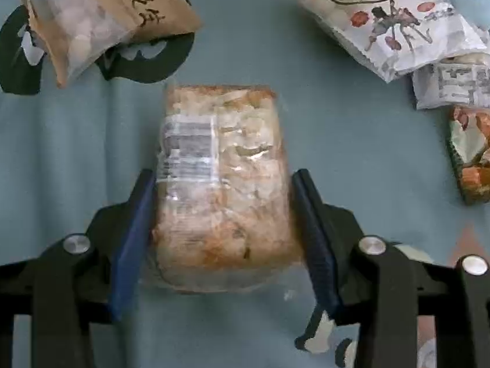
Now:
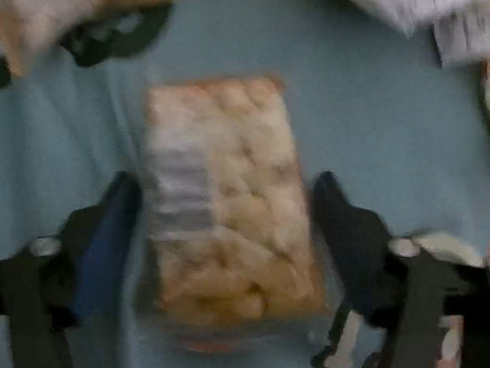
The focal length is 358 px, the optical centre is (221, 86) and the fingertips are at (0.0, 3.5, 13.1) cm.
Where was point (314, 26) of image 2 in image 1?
[312, 69]
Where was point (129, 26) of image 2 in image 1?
[156, 52]
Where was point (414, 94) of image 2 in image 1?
[390, 132]
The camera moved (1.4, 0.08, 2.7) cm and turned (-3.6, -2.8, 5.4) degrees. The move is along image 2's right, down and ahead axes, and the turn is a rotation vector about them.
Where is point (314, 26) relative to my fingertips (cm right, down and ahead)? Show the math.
Same point in image 1: (312, 69)
Lens distortion: small
With the camera's turn undone = (312, 69) rotated by (3.6, 2.8, -5.4) degrees = (328, 36)
Parallax in x = 328 - 314 = 14 px
Pixels from centre = 328 - 221 = 107 px
Depth = (focal length · move right - pixels from centre · move ahead) / parallax = (358 · 1.4 - 107 · 2.7) / 14 = (501.2 - 288.9) / 14 = 212.3 / 14 = 15.2 cm
Right of the camera ≈ 4.1 cm
Down from the camera ≈ -2.6 cm
Offset = (right, down, depth) - fingertips = (4.1, -2.6, 15.2) - (0.0, 3.5, 13.1) = (4.1, -6.1, 2.1) cm
Between the fingers? no
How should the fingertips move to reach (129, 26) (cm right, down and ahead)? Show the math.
Same point in image 1: (156, 52)
Lens distortion: small
With the camera's turn undone = (156, 52) rotated by (3.6, 2.8, -5.4) degrees = (170, 35)
Parallax in x = 170 - 129 = 41 px
Pixels from centre = 170 - 221 = -51 px
Depth = (focal length · move right - pixels from centre · move ahead) / parallax = (358 · 1.4 - (-51) · 2.7) / 41 = (501.2 - (-137.7)) / 41 = 638.9 / 41 = 15.6 cm
Right of the camera = (x - centre x) · depth / focal length = (129 - 221) · 15.6 / 358 = -4.0 cm
Down from the camera = (y - centre y) · depth / focal length = (26 - 86) · 15.6 / 358 = -2.6 cm
Offset = (right, down, depth) - fingertips = (-4.0, -2.6, 15.6) - (0.0, 3.5, 13.1) = (-4.0, -6.1, 2.5) cm
Between the fingers? no
